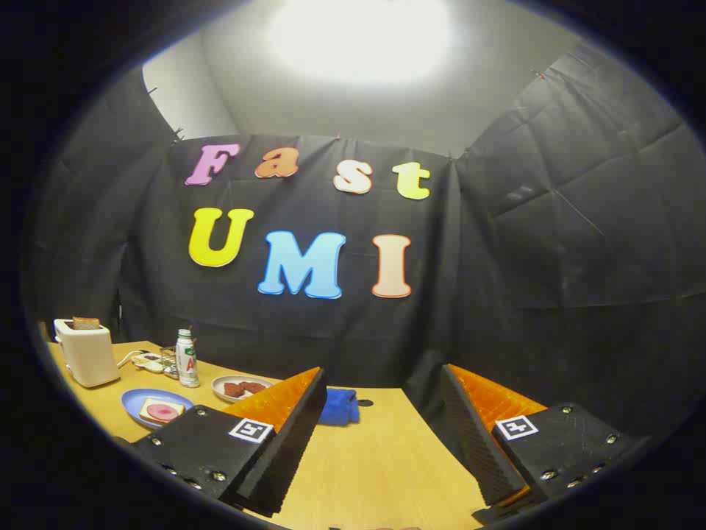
How far from the camera would you say the small white bottle at (x=186, y=358) is? I need it in centimetres.
Answer: about 51.4cm
Quick one: depth of the pale plate at (x=220, y=382)? I need it in centimetres.
Answer: about 59.4cm
Which is further off, the blue cloth at (x=339, y=406) or the point at (x=203, y=330)?
Answer: the point at (x=203, y=330)
How far into the scene is the point at (x=244, y=185), counting from the camera? I need it in centimetres.
Answer: about 111.8cm
Of the point at (x=376, y=149) and the point at (x=247, y=333), which is a longer way from the camera?
Answer: the point at (x=376, y=149)
Tell me how far into the scene the point at (x=407, y=229) sits, measured from the camera. I need it in centimetres.
Answer: about 109.0cm
the depth at the point at (x=373, y=218)? I need it in centimetres.
Answer: about 108.9cm
